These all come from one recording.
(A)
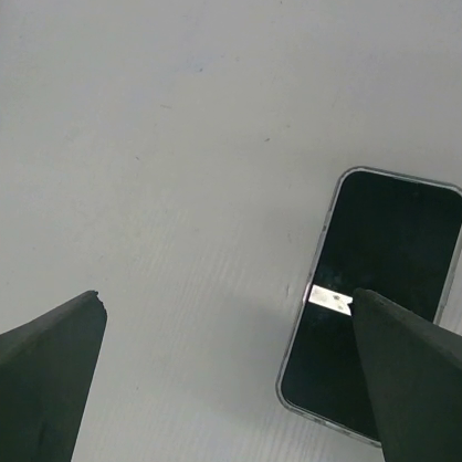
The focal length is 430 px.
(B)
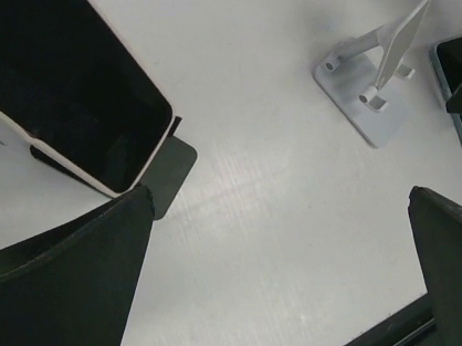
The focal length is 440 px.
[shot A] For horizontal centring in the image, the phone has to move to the left.
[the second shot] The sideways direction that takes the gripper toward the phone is left.
